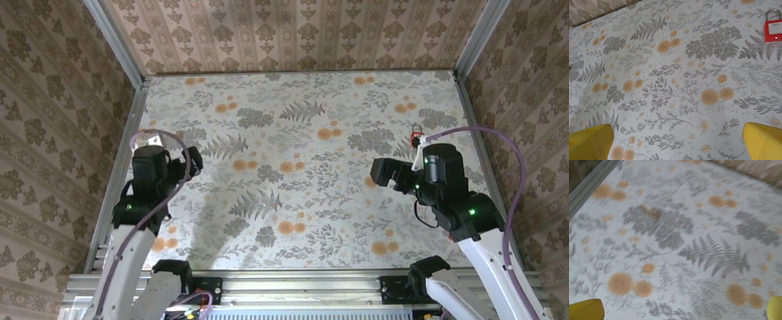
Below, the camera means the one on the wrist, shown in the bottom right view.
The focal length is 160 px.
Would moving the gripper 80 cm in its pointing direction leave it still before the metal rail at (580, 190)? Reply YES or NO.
NO

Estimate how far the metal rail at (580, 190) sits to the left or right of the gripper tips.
23.8 cm to the left

